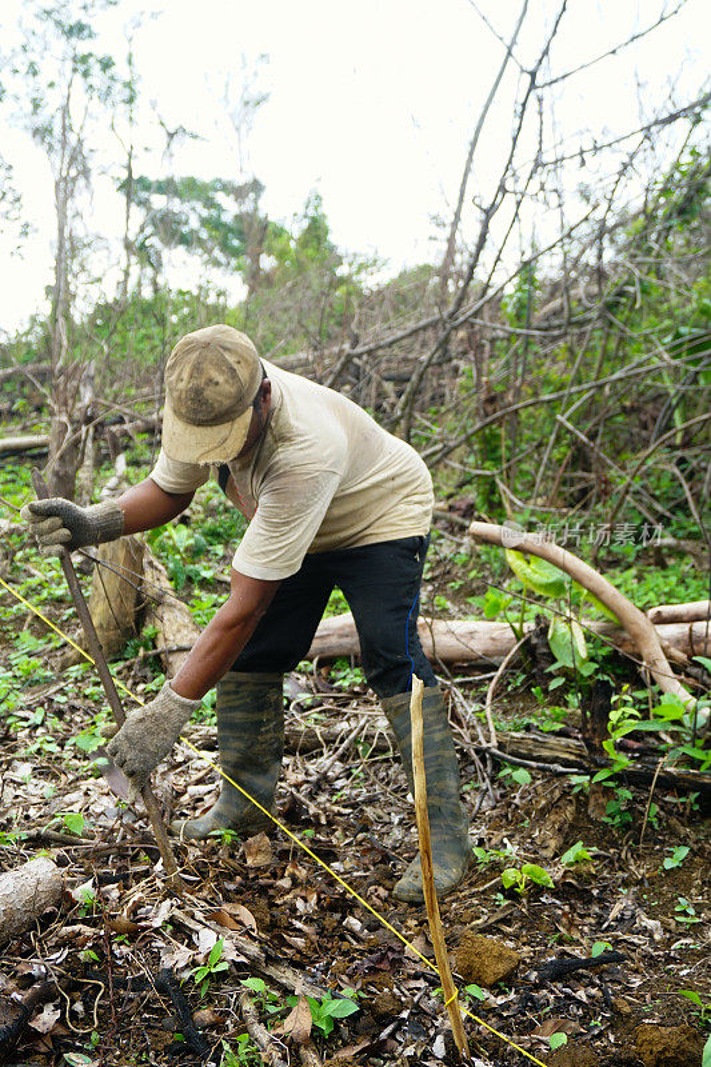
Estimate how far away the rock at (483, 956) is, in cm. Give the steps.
Opposite edges: (455, 952), (516, 968)
Real span ≈ 18.5 cm
Span in pixels = √((516 − 455)² + (968 − 952)²) = 63 px
Focal length ≈ 810 px
Depth = focal length × real span ÷ span in pixels = 810 × 18.5 ÷ 63 = 237.9 cm
